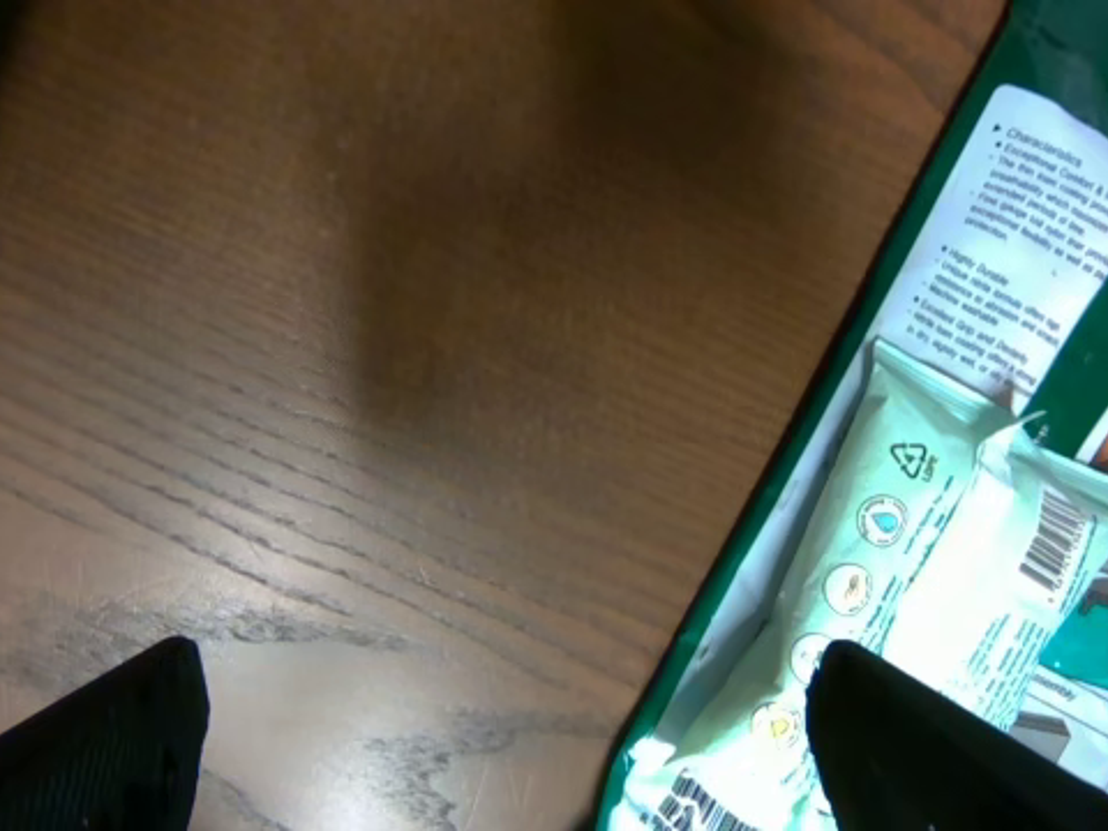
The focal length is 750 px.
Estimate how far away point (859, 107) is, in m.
0.203
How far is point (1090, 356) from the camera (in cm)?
20.2
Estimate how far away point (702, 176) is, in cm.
20.0
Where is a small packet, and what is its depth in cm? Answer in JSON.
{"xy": [966, 522], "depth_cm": 18.6}
